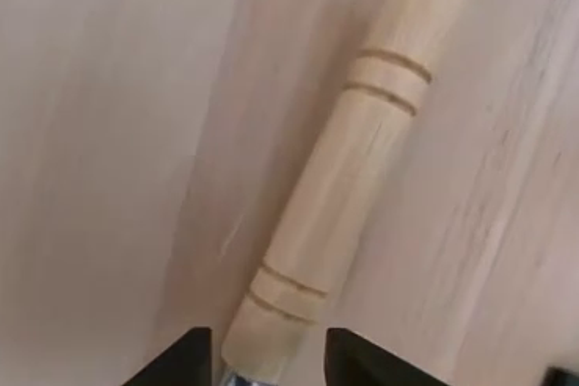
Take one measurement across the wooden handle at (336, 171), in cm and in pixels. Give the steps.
Real size ≈ 1.7 cm
Edges: (310, 159), (378, 190)
Apparent size = √((378 − 310)² + (190 − 159)²) = 75 px
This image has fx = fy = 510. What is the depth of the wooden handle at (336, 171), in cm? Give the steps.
Distance from the camera = focal length × real size ÷ apparent size = 510 × 1.7 ÷ 75 = 11.6 cm
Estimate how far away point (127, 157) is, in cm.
10.8
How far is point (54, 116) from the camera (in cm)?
10.2
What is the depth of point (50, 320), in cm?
11.2
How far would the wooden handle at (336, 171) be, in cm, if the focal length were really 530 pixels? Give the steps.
Distance from the camera = focal length × real size ÷ apparent size = 530 × 1.7 ÷ 75 = 12.0 cm
